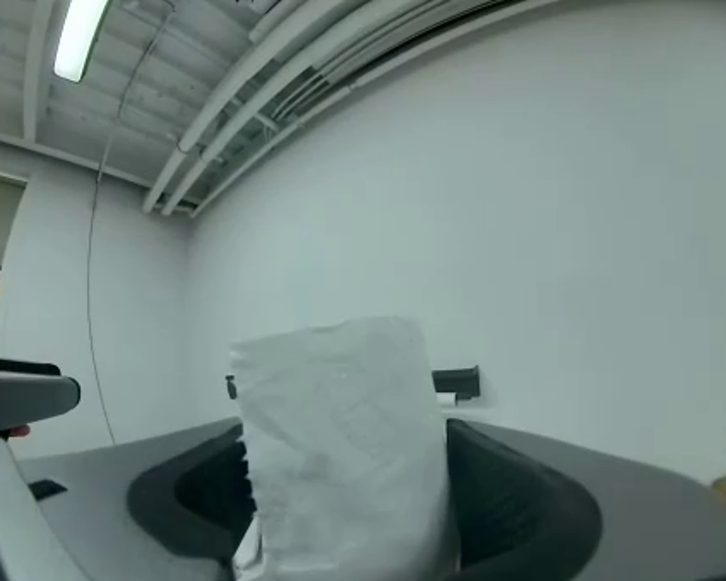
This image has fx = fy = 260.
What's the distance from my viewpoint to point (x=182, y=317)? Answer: That's 191.3 centimetres.
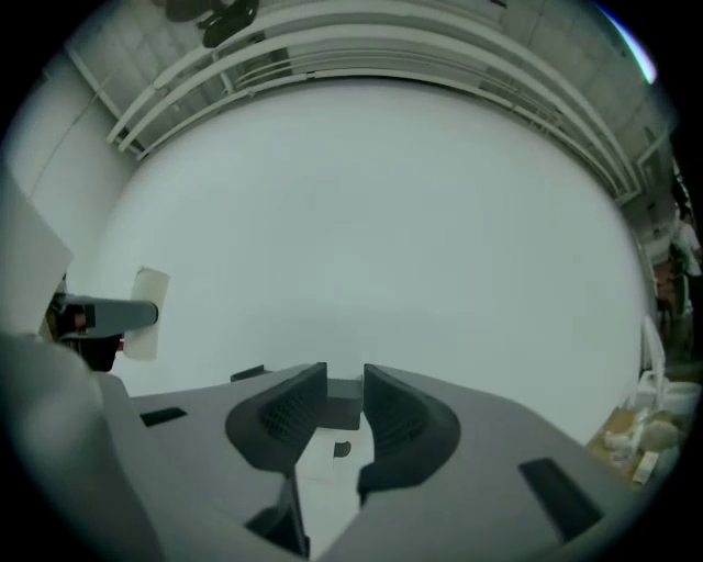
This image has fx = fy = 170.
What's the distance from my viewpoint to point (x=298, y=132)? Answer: That's 40.8 centimetres.
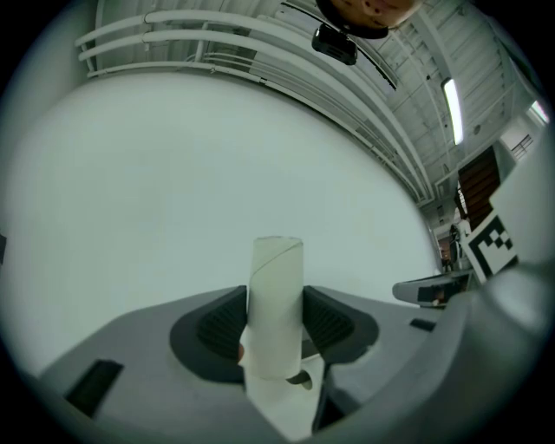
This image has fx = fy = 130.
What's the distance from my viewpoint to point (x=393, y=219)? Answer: That's 69.5 centimetres.
